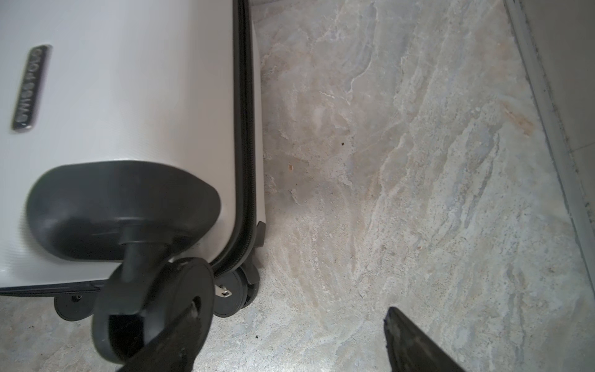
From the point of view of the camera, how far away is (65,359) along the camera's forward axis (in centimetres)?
30.9

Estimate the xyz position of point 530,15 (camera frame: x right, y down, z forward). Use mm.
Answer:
(374, -266, 324)

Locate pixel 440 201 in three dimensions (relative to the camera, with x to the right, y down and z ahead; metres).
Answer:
(0.204, 0.002, 0.277)

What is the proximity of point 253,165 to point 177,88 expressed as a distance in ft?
0.320

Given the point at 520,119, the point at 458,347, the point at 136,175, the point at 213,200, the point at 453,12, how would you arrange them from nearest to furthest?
the point at 136,175
the point at 213,200
the point at 458,347
the point at 520,119
the point at 453,12

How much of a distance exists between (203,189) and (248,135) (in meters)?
0.101

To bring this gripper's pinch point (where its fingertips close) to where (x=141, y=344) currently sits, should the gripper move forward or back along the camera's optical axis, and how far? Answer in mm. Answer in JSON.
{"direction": "forward", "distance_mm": 22}

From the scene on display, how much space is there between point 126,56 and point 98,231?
0.307ft

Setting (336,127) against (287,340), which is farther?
(336,127)

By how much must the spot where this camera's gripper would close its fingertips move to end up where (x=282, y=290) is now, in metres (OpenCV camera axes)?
(-0.005, 0.064, 0.190)

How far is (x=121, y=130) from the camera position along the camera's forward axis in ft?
0.356

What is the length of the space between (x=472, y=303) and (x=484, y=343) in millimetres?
40

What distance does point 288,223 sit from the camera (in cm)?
30.2

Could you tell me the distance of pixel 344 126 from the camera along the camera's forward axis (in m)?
0.319

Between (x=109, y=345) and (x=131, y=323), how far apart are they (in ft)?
0.039

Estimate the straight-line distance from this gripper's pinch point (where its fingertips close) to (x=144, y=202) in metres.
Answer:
0.090

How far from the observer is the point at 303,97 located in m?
0.340

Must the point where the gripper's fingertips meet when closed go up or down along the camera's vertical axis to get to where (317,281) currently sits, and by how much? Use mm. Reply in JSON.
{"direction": "down", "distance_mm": 51}

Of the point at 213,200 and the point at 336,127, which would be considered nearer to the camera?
the point at 213,200

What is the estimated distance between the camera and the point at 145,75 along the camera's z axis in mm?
120

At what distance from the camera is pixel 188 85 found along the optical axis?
0.135 metres

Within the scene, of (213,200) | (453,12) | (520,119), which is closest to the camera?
(213,200)

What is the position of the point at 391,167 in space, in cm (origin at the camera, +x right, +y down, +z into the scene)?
(14.9, -4.2, 29.5)

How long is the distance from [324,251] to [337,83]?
248 millimetres

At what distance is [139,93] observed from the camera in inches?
4.58

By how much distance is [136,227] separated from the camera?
4.42 inches

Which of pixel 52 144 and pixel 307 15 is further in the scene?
pixel 307 15
